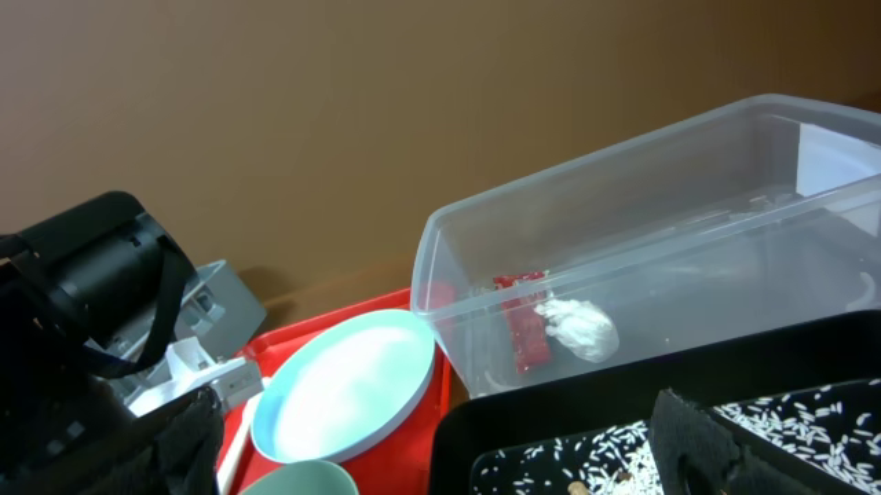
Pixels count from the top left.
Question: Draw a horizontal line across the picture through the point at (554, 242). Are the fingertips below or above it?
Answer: Below

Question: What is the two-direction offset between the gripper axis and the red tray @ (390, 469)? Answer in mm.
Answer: Left by 34 millimetres / down by 209 millimetres

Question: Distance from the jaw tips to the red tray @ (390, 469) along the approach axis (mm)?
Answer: Approx. 153 millimetres

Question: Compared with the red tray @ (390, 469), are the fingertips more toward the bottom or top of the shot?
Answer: Top

